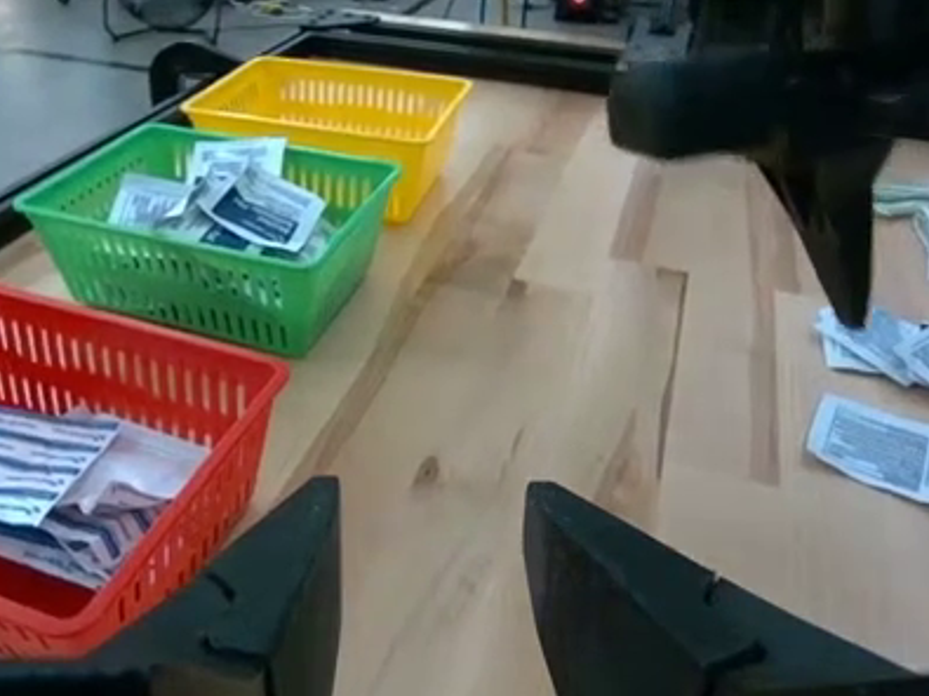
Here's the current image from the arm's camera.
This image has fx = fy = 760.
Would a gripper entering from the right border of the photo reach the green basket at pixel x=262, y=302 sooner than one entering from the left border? No.
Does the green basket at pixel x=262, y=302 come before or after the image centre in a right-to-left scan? After.
